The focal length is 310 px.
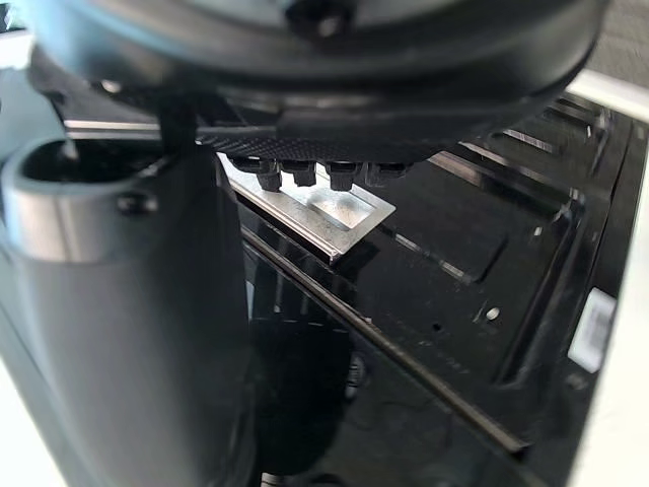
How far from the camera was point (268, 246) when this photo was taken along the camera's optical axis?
17.1 cm

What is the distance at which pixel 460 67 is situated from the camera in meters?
0.04

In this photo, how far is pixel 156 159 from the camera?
0.05 metres

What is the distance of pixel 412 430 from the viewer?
0.11 metres

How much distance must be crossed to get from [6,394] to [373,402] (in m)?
0.16

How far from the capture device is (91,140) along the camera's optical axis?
0.155 feet

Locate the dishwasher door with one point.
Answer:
(478, 264)

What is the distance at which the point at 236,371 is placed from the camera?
0.06m

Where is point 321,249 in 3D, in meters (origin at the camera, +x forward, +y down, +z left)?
(0.184, -0.001, 0.004)

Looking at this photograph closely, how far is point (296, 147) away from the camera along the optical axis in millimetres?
64

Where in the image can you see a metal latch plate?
(328,212)

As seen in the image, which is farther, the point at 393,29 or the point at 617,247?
the point at 617,247

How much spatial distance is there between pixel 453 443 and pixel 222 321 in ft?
0.35

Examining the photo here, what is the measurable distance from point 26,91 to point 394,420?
134 millimetres

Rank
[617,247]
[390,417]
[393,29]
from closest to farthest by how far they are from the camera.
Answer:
[393,29], [390,417], [617,247]

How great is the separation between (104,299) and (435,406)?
12.0 cm

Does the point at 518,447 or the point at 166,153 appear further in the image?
the point at 518,447

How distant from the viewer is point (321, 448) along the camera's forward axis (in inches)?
4.18

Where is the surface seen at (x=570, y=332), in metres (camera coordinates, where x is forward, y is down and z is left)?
(0.162, 0.043, -0.130)
